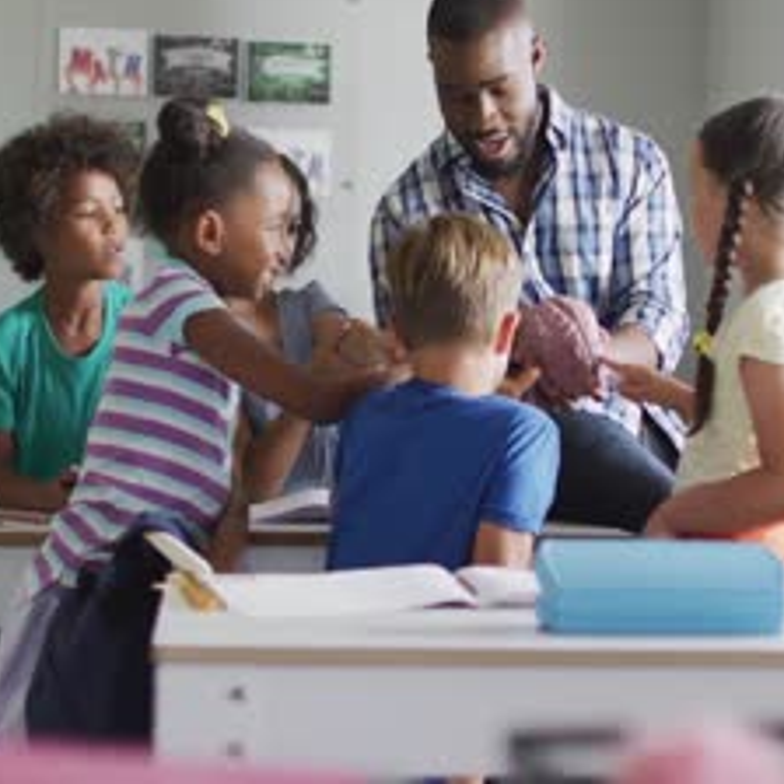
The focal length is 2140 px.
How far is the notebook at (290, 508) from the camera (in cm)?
281.6
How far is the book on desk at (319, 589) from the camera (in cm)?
192.3
